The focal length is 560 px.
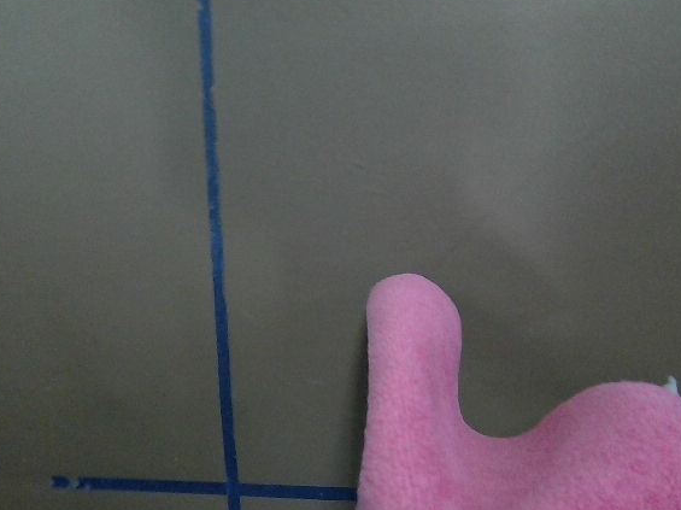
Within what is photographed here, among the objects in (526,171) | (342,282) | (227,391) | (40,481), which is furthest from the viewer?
(40,481)

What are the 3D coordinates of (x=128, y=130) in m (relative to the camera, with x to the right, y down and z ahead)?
(-0.141, -0.083, 0.370)

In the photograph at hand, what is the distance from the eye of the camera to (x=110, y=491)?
40.9cm

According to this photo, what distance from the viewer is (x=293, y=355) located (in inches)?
14.61

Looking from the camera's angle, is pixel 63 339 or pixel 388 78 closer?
pixel 388 78

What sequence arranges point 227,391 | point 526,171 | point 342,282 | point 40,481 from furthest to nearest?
point 40,481 → point 227,391 → point 342,282 → point 526,171

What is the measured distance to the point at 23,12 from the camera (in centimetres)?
37.2

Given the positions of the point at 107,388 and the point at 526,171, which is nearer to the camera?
the point at 526,171

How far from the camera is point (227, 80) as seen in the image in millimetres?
355

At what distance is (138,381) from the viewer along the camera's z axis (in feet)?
1.289

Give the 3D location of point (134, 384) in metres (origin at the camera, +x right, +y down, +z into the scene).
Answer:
(-0.147, 0.092, 0.394)

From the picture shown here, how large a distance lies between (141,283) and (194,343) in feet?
0.180

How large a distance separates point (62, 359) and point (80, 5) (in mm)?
245

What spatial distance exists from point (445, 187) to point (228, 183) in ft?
0.456

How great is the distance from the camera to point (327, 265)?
0.360 metres

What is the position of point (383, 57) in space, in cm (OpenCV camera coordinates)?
(2.6, -11.9, 33.8)

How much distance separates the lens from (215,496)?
0.394 meters

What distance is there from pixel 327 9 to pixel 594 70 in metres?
0.160

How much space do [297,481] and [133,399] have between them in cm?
13.0

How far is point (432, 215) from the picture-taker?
13.56 inches

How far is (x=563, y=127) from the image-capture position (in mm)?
326

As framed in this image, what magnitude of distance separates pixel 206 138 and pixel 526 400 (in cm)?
26.3

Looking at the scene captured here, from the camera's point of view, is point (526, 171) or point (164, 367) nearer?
point (526, 171)
